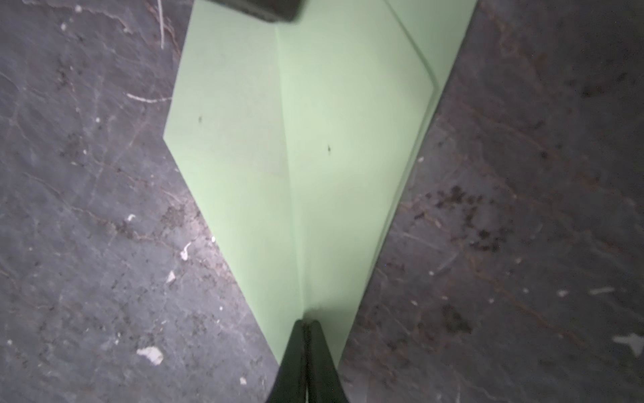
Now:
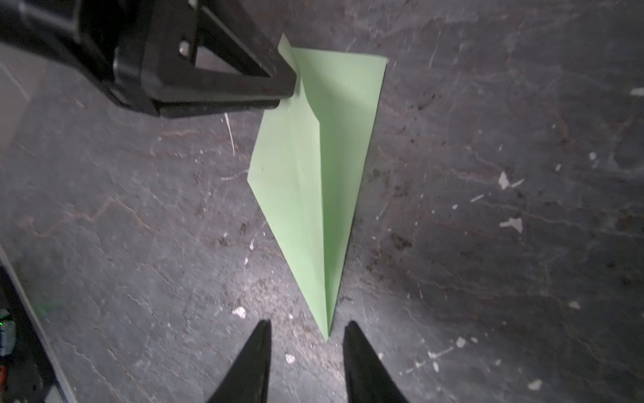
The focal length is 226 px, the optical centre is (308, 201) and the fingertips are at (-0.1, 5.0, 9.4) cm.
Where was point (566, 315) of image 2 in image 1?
out of view
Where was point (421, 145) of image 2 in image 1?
[555, 170]
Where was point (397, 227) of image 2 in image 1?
[459, 297]
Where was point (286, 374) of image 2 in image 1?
out of view
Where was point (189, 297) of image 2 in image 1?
[51, 308]
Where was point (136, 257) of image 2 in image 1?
out of view
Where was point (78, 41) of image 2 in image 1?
out of view
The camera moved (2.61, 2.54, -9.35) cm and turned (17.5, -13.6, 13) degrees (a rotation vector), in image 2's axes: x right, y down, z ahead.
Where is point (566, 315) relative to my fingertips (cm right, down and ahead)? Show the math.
Same point in image 1: out of view, so can't triangulate
Estimated depth ≈ 12.0 cm
Right of the camera ≈ 13.8 cm
Down from the camera ≈ 5.6 cm
From the fingertips = (right, down, depth) − fingertips = (13.8, 5.6, 12.0) − (-0.1, 5.0, 9.4) = (13.9, 0.6, 2.6) cm
Would the fingertips close on that exact spot? no
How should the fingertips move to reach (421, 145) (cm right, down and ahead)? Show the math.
Same point in image 1: (555, 170)
Lens distortion: small
Corrected for the turn = (555, 170) rotated by (-17.5, 13.6, -13) degrees = (688, 160)
Shift in x = 688 − 421 = 267 px
Pixels from centre = 688 − 308 = 380 px
Depth = (focal length × move right − pixels from centre × move ahead) ÷ shift = (226 × 2.61 − 380 × (-9.35)) ÷ 267 = (589.86 − (-3553)) ÷ 267 = 4142.86 ÷ 267 = 15.5 cm
Right of the camera ≈ 7.8 cm
Down from the camera ≈ -3.6 cm
From the fingertips = (right, down, depth) − fingertips = (7.8, -3.6, 15.5) − (-0.1, 5.0, 9.4) = (7.9, -8.6, 6.1) cm
Would the fingertips close on that exact spot? no
